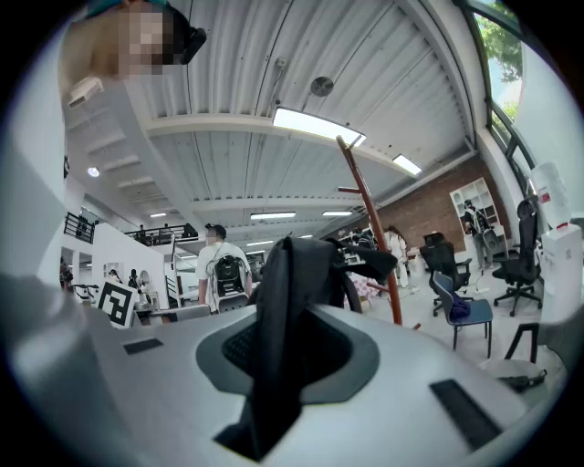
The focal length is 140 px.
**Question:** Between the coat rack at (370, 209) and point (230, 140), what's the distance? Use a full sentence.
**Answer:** Measured point to point, the coat rack at (370, 209) and point (230, 140) are 2.02 m apart.

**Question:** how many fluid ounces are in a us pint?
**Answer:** there are 16 us fluid ounces in a us pint.

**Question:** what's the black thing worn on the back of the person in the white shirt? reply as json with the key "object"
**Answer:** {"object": "backpack"}

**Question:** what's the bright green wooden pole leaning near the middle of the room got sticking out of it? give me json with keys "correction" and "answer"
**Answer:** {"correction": "the pole isn't bright green, it's reddish brown", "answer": "a short peg"}

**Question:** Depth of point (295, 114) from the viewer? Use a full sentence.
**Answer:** The image puts point (295, 114) at a depth of 1.11 m.

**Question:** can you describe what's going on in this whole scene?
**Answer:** it's a fisheye view of a bright indoor workspace with a white ribbed ceiling and long light panels. a few people are standing around in the background, and there are several chairs on the right near a brick wall and windows. a pale surface with a dark object in the middle fills the foreground.

